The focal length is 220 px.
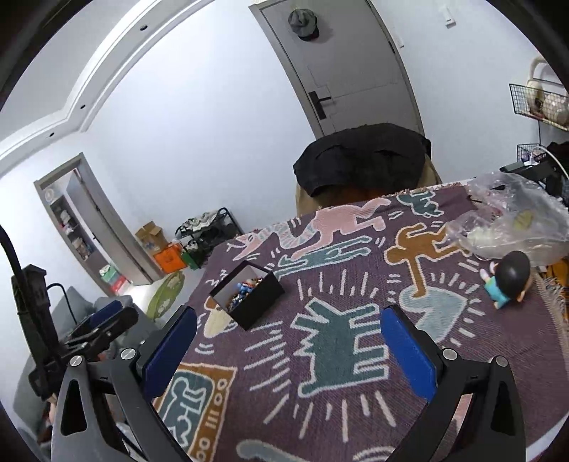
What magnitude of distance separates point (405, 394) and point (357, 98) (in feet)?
5.75

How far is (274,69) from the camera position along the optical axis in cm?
126.7

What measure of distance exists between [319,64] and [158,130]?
1566 mm

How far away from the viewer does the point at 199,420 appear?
257 millimetres

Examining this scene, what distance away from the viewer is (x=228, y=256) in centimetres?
65.9

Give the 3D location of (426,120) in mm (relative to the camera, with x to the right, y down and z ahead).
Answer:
(1044, -939, 1216)

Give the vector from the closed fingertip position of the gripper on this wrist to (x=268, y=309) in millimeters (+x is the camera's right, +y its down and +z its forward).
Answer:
(-40, 92, 291)

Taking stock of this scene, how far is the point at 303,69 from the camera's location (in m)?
1.24

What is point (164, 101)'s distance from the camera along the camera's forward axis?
1451 mm

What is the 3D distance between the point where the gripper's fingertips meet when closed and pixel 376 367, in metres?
0.21

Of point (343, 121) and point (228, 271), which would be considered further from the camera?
point (343, 121)

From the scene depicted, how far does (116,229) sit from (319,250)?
288.7cm

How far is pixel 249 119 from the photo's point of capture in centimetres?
154.6

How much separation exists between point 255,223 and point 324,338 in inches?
75.36

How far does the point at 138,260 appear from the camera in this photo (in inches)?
98.19

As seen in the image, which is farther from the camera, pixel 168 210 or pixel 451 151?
pixel 168 210

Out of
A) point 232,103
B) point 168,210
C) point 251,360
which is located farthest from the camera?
point 168,210

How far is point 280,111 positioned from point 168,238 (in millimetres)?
1984

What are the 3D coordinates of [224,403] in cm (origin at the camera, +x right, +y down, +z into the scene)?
(-10.3, 25.9, 27.6)

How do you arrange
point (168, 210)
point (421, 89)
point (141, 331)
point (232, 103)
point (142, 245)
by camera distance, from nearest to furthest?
point (421, 89) < point (141, 331) < point (232, 103) < point (168, 210) < point (142, 245)

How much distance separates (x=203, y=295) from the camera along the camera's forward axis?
0.55 meters

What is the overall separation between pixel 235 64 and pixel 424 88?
4.628 feet

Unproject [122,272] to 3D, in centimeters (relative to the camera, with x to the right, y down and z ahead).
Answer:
(-262.2, 43.3, 272.5)

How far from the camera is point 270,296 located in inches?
16.64

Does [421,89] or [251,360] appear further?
[421,89]

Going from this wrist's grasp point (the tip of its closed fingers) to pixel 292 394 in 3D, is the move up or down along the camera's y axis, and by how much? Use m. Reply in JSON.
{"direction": "down", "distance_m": 0.178}

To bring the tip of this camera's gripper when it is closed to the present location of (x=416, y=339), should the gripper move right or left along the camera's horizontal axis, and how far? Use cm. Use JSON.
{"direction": "right", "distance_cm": 5.2}
